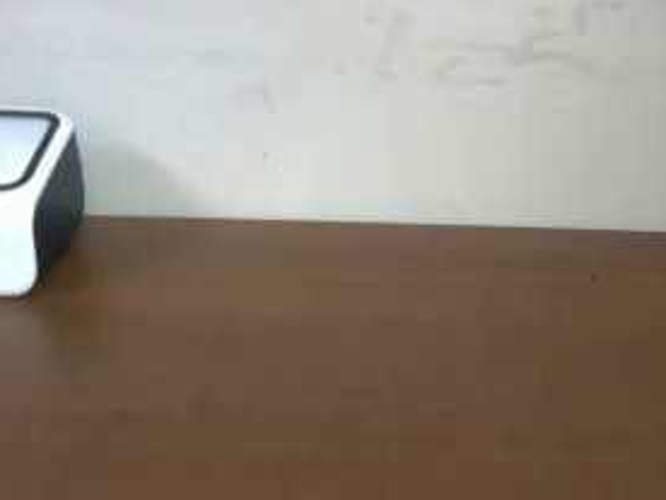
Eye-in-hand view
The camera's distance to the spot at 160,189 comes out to 0.640 m.
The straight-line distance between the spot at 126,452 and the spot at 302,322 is 0.146 m.
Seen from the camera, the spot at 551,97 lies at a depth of 0.582 m.
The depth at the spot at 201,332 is 0.483 m.
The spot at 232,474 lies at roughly 0.364 m from the camera.
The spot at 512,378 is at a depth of 0.434 m.
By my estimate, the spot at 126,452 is 0.380 m from the camera.
